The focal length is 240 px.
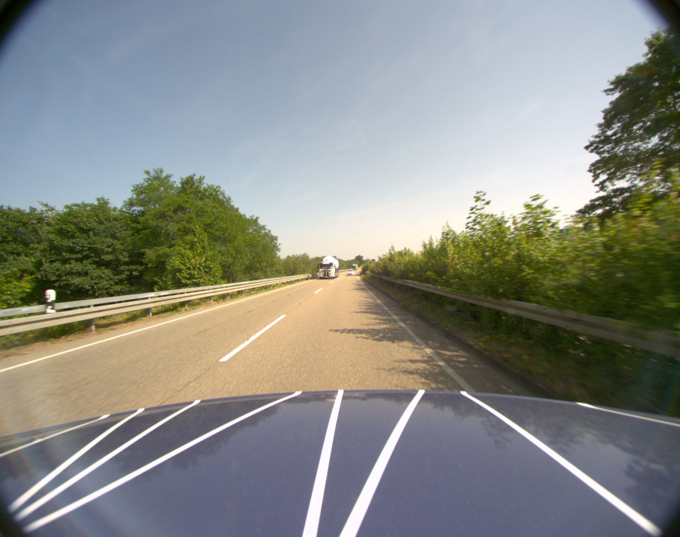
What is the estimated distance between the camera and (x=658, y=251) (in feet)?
8.45

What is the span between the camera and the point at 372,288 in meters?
20.4

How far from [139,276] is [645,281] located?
1345 inches

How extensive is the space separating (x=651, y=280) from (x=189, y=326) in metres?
9.89

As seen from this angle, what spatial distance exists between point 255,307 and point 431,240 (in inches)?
333

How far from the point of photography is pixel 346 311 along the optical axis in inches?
375

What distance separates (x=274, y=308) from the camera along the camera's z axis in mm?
10709

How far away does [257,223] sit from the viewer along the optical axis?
5196 centimetres

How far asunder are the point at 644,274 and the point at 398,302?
26.8 feet

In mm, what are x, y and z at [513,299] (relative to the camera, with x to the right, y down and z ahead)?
(3271, 545, 4541)

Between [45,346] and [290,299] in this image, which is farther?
[290,299]

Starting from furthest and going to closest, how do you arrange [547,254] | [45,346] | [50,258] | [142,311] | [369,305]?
[50,258] → [369,305] → [142,311] → [45,346] → [547,254]

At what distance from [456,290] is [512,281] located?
2.28 meters

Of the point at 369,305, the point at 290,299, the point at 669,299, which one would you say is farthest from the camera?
the point at 290,299

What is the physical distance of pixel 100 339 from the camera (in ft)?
22.3

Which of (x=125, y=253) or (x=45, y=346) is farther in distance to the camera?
(x=125, y=253)

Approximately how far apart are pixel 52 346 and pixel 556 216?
38.0ft

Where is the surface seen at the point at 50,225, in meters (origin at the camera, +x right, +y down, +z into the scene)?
(-33.03, -5.18, 27.13)

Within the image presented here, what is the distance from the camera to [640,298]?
249cm

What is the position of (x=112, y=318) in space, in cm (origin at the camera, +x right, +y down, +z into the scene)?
(-690, 141, 719)

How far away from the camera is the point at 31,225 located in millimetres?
24373

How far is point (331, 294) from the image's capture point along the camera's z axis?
614 inches
